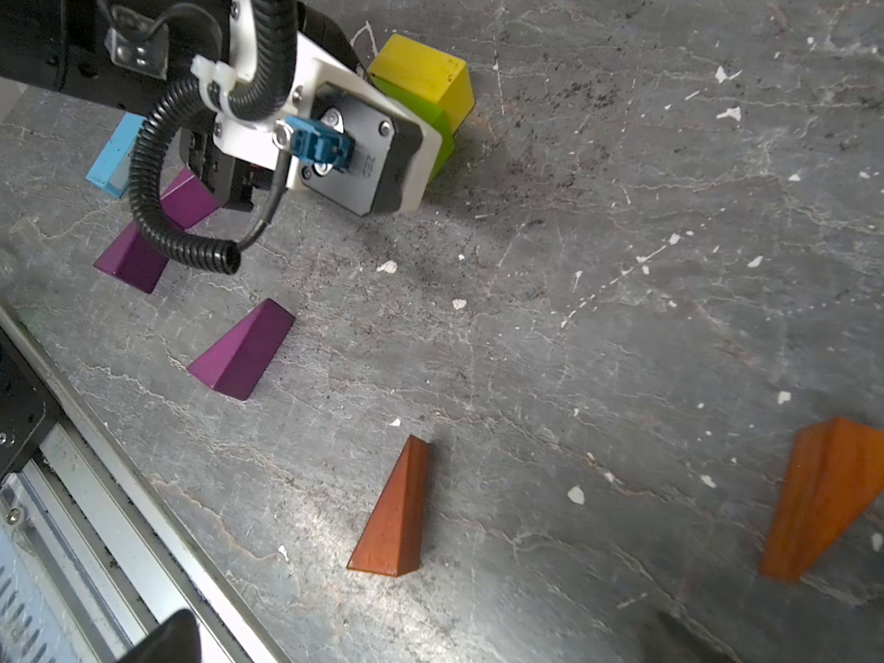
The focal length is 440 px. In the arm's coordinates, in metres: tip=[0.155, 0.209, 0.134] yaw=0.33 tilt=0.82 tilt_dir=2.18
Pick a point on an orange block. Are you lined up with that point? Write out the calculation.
Orange block: pixel (847, 461)
Going straight down, the gripper lands at: (504, 577)
Gap right in the image ≈ 0.127 m
Gap up in the image ≈ 0.042 m
Image right, in the arm's axes = (cos(yaw), sin(yaw)) = (cos(0.33), sin(0.33)) = (0.946, 0.324)
Image up, in the arm's axes = (-sin(yaw), cos(yaw)) = (-0.324, 0.946)
Move = gap right × image right + gap up × image up = 0.127 × (0.946, 0.324) + 0.042 × (-0.324, 0.946) = (0.107, 0.081) m
New position = tip + move = (0.155, 0.209) + (0.107, 0.081) = (0.262, 0.290) m
Length of the move = √(0.107² + 0.081²) = 0.134 m
Lined up (within 0.02 m)? 0.134 ≥ 0.02, so no
